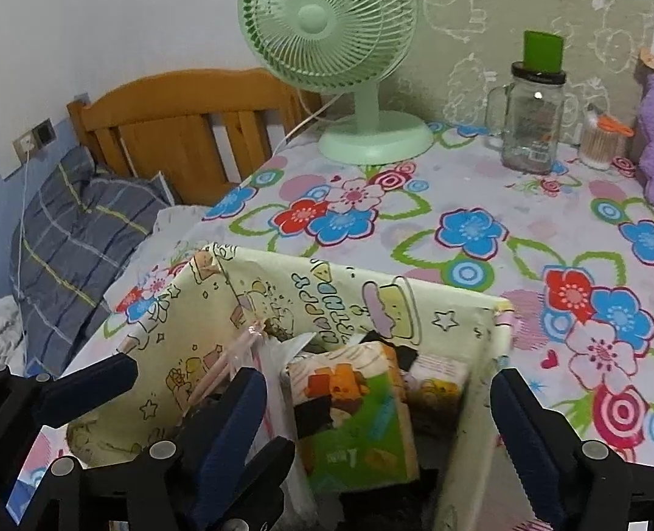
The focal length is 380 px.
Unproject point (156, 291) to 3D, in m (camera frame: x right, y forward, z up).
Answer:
(-0.183, 0.371, -0.026)

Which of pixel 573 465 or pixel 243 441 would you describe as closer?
pixel 573 465

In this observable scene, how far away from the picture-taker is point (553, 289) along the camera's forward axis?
0.933 feet

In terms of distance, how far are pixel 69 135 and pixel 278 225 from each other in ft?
3.688

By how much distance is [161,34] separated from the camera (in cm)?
68.8

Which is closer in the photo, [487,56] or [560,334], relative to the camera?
[560,334]

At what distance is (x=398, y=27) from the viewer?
1.111 ft

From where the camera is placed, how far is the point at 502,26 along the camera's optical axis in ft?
1.402

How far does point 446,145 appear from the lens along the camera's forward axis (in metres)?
0.511

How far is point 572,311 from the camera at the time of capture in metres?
0.263

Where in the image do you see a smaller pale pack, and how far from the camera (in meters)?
(435,378), 0.185 meters

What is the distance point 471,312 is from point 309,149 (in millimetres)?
443

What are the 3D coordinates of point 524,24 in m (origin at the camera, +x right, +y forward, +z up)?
(0.272, 0.408, 0.360)

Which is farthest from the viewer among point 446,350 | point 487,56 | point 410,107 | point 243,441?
point 410,107

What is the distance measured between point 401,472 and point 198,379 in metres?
0.151

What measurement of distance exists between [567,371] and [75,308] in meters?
0.913

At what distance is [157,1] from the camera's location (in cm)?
63.0

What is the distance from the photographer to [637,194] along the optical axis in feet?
1.199

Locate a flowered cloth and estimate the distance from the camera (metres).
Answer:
(594, 250), 0.309 metres
